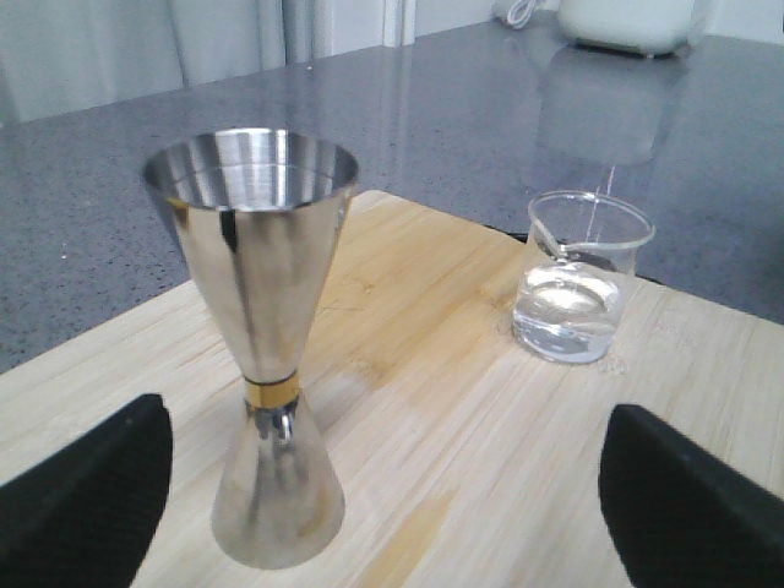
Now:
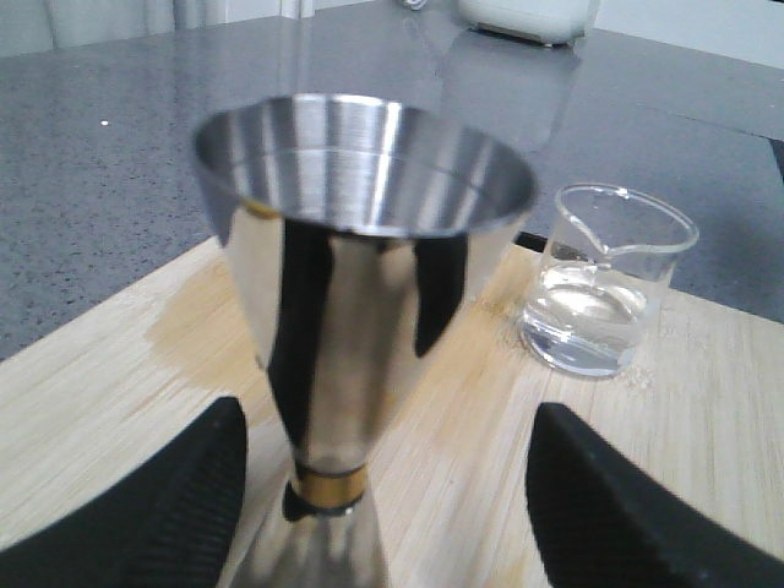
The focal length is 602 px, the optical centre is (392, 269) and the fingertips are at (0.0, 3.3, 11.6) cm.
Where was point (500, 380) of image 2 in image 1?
[482, 359]
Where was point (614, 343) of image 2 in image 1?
[584, 331]
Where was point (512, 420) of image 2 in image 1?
[481, 391]
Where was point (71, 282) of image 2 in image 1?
[166, 272]
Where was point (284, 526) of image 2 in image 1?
[239, 425]
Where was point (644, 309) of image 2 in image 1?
[617, 300]
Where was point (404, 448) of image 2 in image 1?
[382, 405]
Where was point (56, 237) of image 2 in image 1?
[161, 238]
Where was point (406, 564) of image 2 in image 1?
[358, 484]
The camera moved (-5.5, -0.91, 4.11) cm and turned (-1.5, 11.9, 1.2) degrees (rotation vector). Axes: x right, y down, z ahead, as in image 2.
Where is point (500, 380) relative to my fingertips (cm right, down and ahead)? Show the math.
In image 1: (482, 359)
Lens distortion: small
With the camera's turn undone = (482, 359) rotated by (1.5, -11.9, -1.2) degrees = (358, 342)
Parallax in x = 358 - 500 = -142 px
Pixels from centre = 358 - 392 = -34 px
Depth = (focal length × move right - pixels from centre × move ahead) / parallax = (602 × (-5.5) - (-34) × 4.11) / (-142) = (-3311 - (-139.74)) / (-142) = -3171.26 / (-142) = 22.3 cm
Right of the camera = (x - centre x) × depth / focal length = (500 - 392) × 22.3 / 602 = 4.0 cm
Down from the camera = (y - centre y) × depth / focal length = (380 - 269) × 22.3 / 602 = 4.1 cm
Offset = (right, down, depth) - fingertips = (4.0, 4.1, 22.3) - (0.0, 3.3, 11.6) = (4.0, 0.8, 10.7) cm
Would closing now pinch that exact spot? no
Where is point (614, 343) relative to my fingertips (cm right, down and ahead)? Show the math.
In image 1: (584, 331)
Lens distortion: small
With the camera's turn undone = (584, 331) rotated by (1.5, -11.9, -1.2) degrees = (454, 310)
Parallax in x = 454 - 614 = -160 px
Pixels from centre = 454 - 392 = 62 px
Depth = (focal length × move right - pixels from centre × move ahead) / parallax = (602 × (-5.5) - 62 × 4.11) / (-160) = (-3311 - 254.82) / (-160) = -3565.82 / (-160) = 22.3 cm
Right of the camera = (x - centre x) × depth / focal length = (614 - 392) × 22.3 / 602 = 8.2 cm
Down from the camera = (y - centre y) × depth / focal length = (343 - 269) × 22.3 / 602 = 2.7 cm
Offset = (right, down, depth) - fingertips = (8.2, 2.7, 22.3) - (0.0, 3.3, 11.6) = (8.2, -0.6, 10.7) cm
Would closing now pinch that exact spot? no
